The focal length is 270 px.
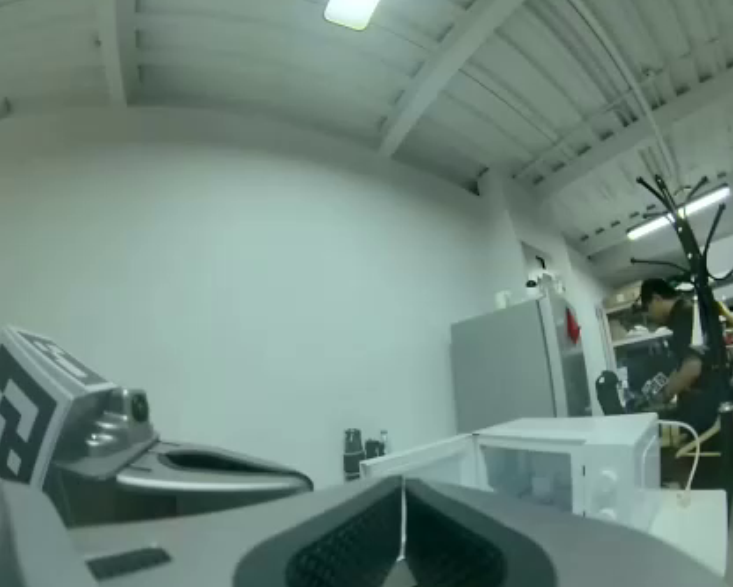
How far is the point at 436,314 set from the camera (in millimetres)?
1483

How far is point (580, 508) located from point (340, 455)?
90.8cm

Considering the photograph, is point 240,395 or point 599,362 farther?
point 599,362

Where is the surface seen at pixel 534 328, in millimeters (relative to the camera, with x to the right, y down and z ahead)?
(695, 128, 963)

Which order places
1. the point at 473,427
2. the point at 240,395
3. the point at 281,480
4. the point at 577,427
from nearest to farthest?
the point at 281,480 → the point at 577,427 → the point at 240,395 → the point at 473,427

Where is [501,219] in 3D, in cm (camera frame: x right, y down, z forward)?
(102.0, -60.6, 190.8)

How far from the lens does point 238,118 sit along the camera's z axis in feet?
4.858

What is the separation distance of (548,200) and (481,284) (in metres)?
1.303

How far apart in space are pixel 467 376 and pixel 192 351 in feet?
4.005

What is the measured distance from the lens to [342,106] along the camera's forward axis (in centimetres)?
166.9

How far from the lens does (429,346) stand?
1.382m

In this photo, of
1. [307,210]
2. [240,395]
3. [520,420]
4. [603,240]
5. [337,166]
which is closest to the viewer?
[520,420]

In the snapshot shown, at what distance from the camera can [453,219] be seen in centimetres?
188.8

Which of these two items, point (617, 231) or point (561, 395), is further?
point (617, 231)

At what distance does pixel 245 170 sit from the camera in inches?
53.70

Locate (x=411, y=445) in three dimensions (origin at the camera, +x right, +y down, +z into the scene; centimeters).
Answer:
(20.2, 72.0, 112.2)

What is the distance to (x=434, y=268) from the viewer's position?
5.295 feet

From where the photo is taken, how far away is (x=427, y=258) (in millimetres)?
1625

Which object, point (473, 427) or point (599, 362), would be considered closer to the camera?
point (473, 427)

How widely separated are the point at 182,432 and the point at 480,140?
2.564 m

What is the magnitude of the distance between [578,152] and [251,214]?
2.576 m

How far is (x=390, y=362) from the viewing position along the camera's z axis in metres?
1.256

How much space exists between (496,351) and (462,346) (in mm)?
196
